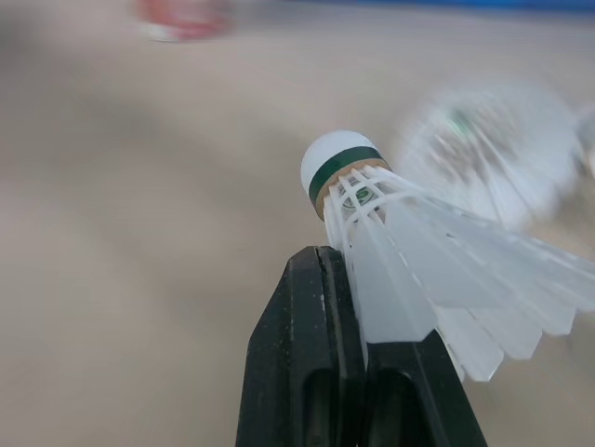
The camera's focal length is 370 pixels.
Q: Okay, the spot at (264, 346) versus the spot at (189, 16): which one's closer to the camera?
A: the spot at (264, 346)
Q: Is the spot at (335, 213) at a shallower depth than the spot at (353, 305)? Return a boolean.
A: false
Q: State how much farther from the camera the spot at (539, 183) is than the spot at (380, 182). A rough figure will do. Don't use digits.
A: seven centimetres
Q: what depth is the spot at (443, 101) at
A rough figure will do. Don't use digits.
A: twenty-one centimetres
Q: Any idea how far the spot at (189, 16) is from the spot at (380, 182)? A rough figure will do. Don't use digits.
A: twenty-three centimetres
